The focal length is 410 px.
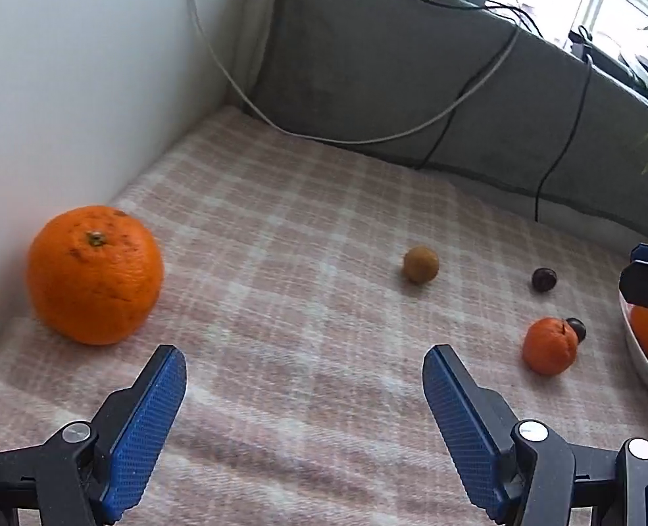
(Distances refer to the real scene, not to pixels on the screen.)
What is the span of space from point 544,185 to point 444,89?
170mm

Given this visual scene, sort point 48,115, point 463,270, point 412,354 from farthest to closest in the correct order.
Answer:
1. point 463,270
2. point 412,354
3. point 48,115

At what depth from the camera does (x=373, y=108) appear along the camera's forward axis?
0.418 metres

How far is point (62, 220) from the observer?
0.164 metres

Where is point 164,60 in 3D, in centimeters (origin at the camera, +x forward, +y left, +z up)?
(26.0, 11.9, 15.2)

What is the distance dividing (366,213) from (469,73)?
197 mm

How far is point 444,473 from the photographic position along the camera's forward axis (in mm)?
178

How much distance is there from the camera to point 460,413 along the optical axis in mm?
87

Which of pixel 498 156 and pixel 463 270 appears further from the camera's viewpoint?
pixel 498 156

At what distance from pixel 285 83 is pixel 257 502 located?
40.2 cm

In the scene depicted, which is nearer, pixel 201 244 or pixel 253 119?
pixel 201 244

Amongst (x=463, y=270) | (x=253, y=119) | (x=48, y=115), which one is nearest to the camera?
(x=48, y=115)

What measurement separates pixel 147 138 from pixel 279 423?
9.20 inches

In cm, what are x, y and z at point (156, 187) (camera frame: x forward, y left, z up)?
(28.4, 12.6, 5.6)

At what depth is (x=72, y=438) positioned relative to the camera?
6.7 cm

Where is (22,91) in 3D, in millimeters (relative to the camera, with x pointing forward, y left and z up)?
(136, 139, 78)

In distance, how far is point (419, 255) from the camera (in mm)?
282

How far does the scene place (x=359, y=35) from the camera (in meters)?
0.369

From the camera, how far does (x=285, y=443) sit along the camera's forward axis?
172 mm

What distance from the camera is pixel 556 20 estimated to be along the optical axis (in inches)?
35.59

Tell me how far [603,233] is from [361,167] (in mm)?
346

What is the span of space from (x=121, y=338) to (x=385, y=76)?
36.0 cm

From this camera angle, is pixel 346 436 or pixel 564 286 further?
pixel 564 286
